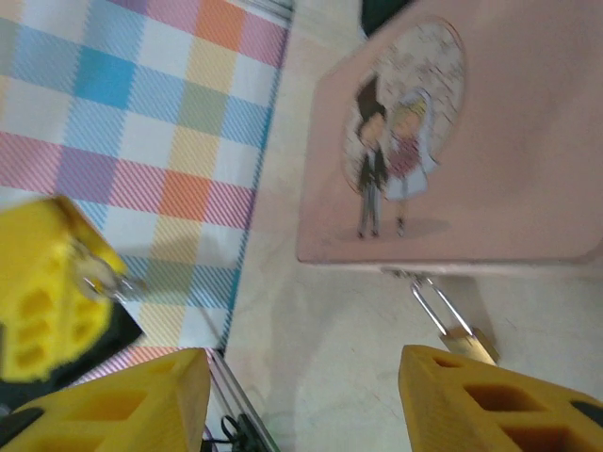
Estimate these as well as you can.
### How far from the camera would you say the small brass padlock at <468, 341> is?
0.237 metres or so.

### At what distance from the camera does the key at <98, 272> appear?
Approximately 0.126 metres.

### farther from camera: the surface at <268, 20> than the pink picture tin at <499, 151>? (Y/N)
Y

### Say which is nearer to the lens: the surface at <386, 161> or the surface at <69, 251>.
the surface at <69, 251>

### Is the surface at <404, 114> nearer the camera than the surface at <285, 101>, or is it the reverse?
The surface at <404, 114> is closer.

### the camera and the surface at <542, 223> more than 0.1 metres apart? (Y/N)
Y

